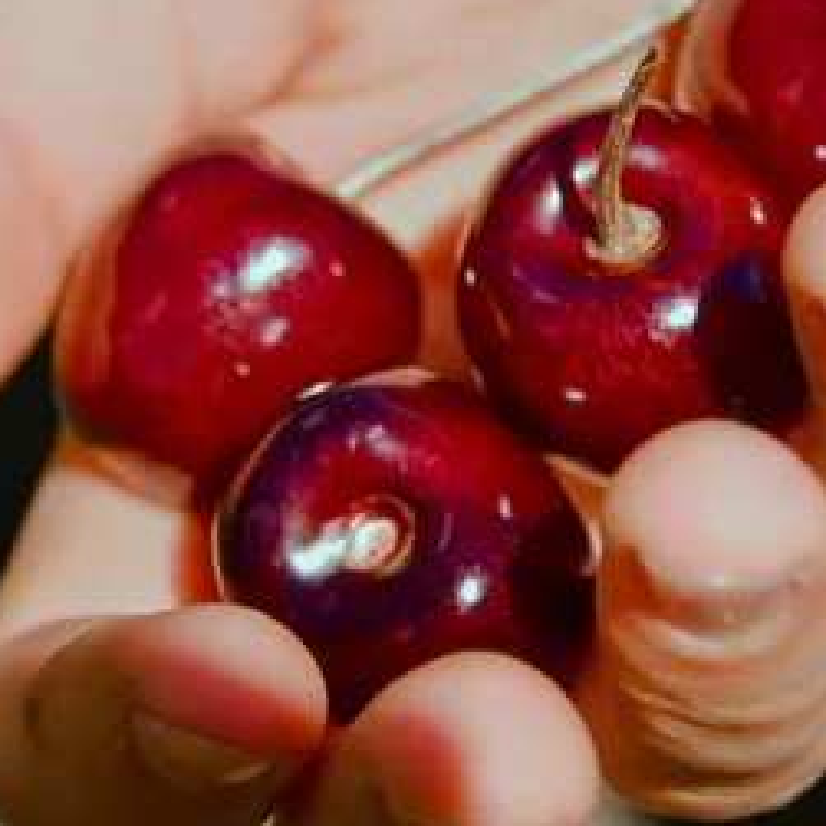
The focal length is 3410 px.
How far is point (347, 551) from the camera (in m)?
0.22
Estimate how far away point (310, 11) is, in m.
0.26
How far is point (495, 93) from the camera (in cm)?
26.5
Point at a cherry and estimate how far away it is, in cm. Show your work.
Location: (626, 284)
Edge pixels: (646, 54), (646, 439)
Apparent size = 439 - 54 = 385 px
Real size ≈ 2.6 cm
Distance from the camera = focal length * real size / apparent size = 3410 * 2.6 / 385 = 23.0 cm
